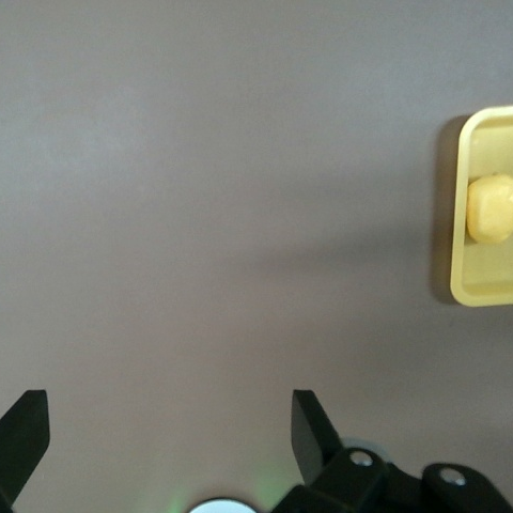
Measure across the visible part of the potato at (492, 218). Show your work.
Physical span ≈ 8.7 cm
Endpoints: (492, 175), (492, 243)
Span in the image = 243 − 175 = 68 px
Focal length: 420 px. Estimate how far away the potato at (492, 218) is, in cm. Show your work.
Distance = focal length × physical span ÷ span in the image = 420 × 8.7 ÷ 68 = 53.7 cm
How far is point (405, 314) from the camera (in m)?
0.59
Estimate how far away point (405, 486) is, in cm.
10.1
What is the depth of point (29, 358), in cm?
63.2
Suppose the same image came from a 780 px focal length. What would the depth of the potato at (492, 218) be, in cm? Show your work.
Distance = focal length × physical span ÷ span in the image = 780 × 8.7 ÷ 68 = 99.8 cm
